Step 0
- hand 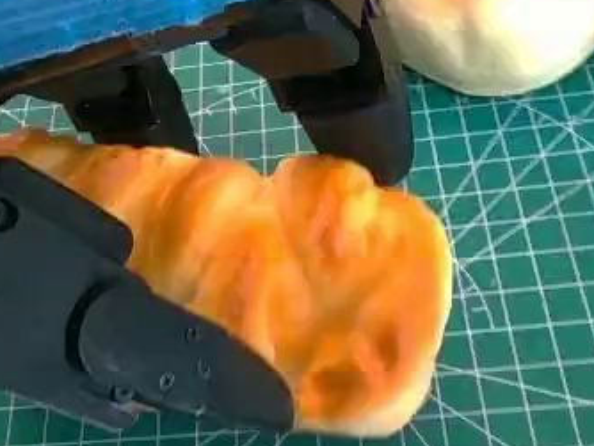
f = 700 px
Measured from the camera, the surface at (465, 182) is 19.3cm away.
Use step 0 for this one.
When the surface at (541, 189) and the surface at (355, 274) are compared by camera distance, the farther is the surface at (541, 189).
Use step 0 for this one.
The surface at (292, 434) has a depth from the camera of 16.5cm.
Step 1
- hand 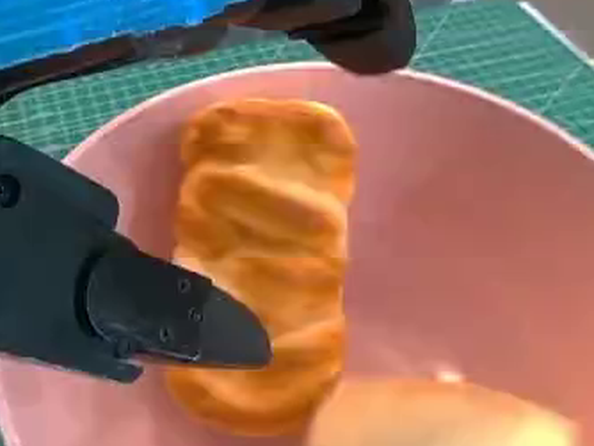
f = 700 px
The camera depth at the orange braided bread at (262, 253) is 20.3cm.
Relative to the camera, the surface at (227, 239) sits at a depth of 20.5cm.
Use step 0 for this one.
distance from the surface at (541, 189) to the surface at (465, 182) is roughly 2.0cm
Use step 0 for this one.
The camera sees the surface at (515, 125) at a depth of 20.0cm.
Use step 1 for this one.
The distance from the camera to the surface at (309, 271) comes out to 20.2cm.
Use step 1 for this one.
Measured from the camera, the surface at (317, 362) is 20.4cm away.
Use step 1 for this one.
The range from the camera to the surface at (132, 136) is 21.8cm.
